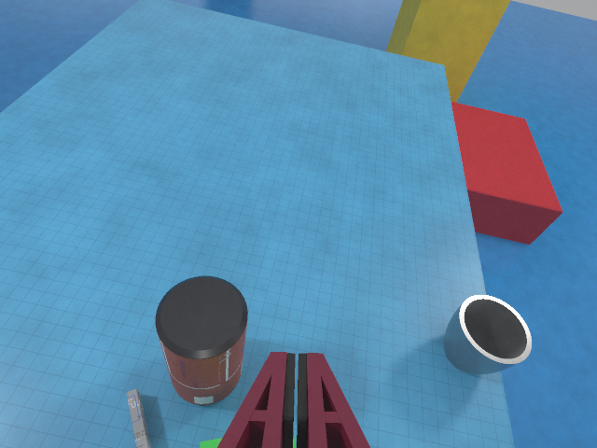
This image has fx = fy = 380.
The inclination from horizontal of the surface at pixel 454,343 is 83 degrees.
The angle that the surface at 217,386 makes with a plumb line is 0 degrees.
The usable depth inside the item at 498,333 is 6.1 cm.
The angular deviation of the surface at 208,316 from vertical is 90 degrees.
